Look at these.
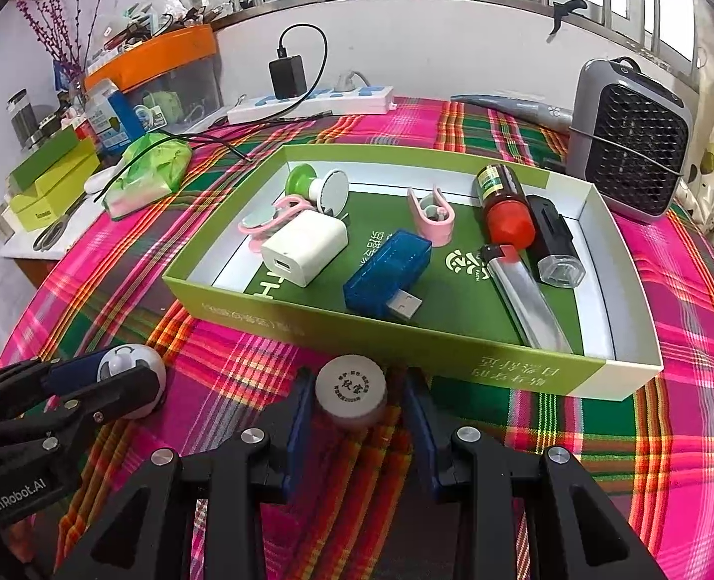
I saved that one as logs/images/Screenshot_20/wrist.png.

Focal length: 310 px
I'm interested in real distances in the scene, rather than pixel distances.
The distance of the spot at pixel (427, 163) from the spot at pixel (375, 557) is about 22.6 cm.
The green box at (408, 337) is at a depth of 10.6 cm.
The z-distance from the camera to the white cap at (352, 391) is 10.7 cm.
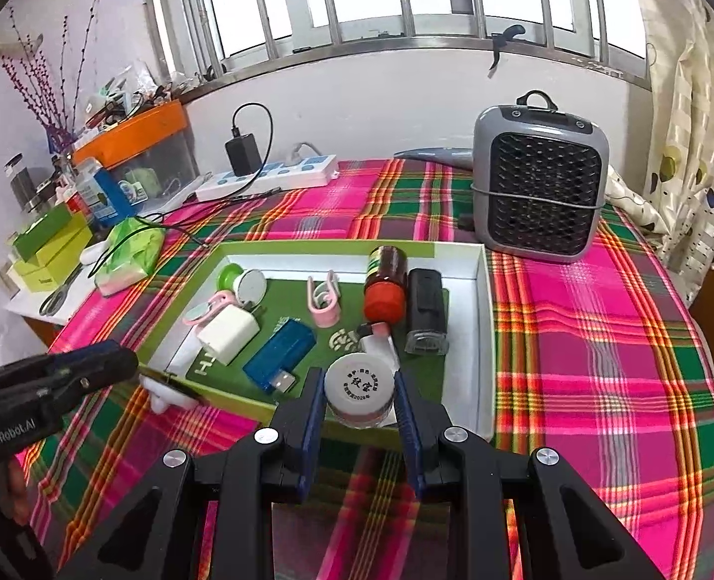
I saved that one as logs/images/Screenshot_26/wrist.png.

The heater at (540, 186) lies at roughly 19.6 cm from the camera.
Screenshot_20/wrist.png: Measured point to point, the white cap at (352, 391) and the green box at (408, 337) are 2.8 cm apart.
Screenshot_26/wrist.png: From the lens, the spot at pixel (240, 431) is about 17.0 cm away.
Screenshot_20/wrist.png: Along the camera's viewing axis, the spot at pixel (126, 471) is 10.0 cm out.
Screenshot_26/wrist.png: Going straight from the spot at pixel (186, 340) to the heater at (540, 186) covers 31.7 cm.
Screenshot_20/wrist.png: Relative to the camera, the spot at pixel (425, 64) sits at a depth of 44.9 cm.
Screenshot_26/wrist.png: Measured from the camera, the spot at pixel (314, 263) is 26.6 cm away.
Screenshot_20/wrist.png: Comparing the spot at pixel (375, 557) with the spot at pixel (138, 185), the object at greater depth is the spot at pixel (138, 185).
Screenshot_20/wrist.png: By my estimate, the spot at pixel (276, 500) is 6.3 cm from the camera.
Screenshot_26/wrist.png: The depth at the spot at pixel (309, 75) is 49.7 cm.
